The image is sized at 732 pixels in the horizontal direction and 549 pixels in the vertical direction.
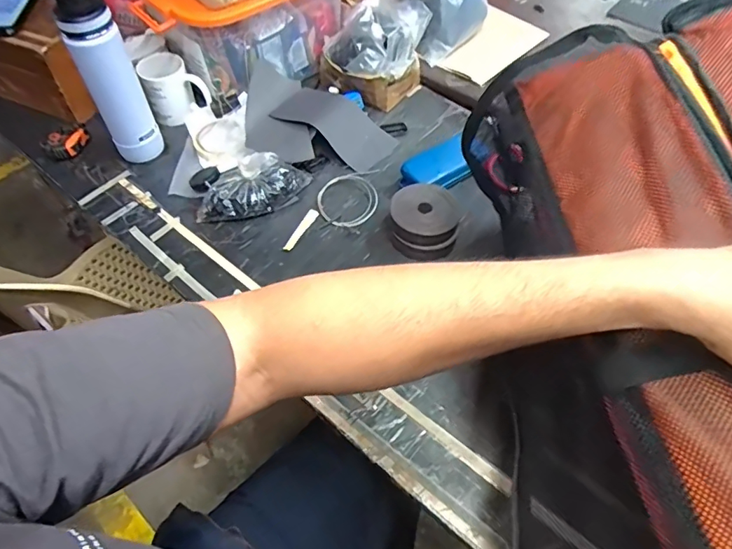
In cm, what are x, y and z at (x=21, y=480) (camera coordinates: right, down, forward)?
(-15.4, 9.2, 20.7)

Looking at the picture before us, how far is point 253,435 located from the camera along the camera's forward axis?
1.31m

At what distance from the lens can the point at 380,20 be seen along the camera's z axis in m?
0.82

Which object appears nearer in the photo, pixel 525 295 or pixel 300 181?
pixel 525 295

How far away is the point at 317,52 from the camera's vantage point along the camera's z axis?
3.015ft

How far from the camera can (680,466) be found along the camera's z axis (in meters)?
0.29

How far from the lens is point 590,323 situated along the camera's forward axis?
0.936ft

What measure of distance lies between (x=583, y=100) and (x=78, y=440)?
45.0 centimetres

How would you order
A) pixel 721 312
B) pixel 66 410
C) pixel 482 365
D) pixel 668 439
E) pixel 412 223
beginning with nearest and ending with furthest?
pixel 66 410 < pixel 721 312 < pixel 668 439 < pixel 482 365 < pixel 412 223

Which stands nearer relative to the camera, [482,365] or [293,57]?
[482,365]

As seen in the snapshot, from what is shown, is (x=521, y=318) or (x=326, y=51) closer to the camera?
(x=521, y=318)

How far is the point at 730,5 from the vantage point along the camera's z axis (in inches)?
17.86

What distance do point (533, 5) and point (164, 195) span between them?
0.87 m

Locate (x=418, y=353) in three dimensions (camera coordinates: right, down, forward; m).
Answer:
(0.032, 0.049, 0.301)

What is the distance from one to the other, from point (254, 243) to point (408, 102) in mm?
425

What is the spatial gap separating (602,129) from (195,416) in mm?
381

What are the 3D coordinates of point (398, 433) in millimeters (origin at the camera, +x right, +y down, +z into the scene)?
(37, 182, 553)

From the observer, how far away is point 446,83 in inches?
36.94

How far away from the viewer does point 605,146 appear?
40.2 cm

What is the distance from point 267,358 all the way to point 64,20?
609 mm

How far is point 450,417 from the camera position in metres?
0.57

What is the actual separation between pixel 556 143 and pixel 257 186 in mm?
444

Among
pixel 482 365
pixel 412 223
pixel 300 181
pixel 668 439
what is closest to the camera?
pixel 668 439
